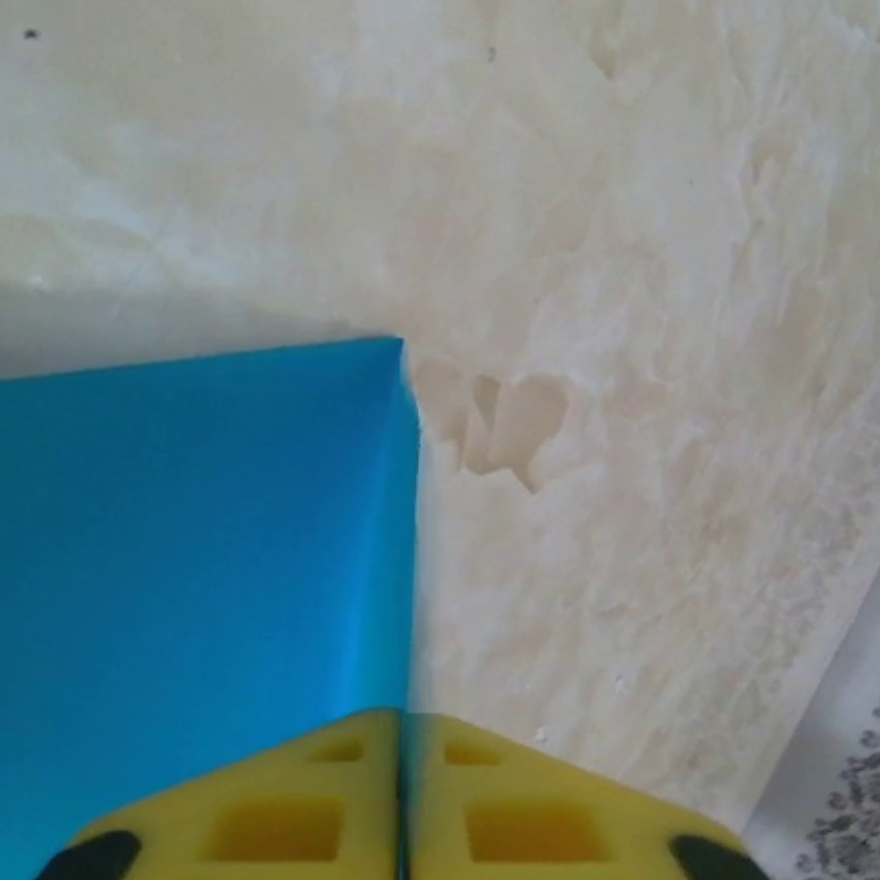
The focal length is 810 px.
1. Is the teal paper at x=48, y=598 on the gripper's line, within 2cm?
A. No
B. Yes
A
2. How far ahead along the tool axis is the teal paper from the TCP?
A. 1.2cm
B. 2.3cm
B
